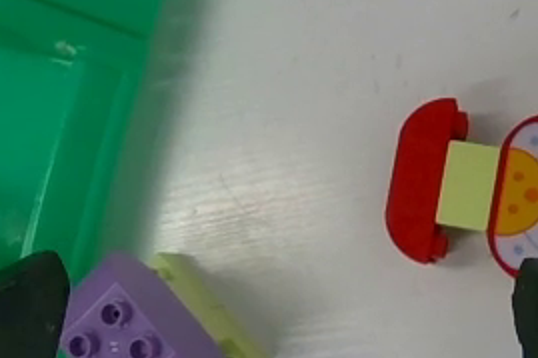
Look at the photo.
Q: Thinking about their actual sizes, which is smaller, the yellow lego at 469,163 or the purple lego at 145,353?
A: the yellow lego
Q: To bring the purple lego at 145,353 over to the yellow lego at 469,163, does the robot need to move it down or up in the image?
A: up
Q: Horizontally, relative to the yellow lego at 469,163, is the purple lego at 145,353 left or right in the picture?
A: left
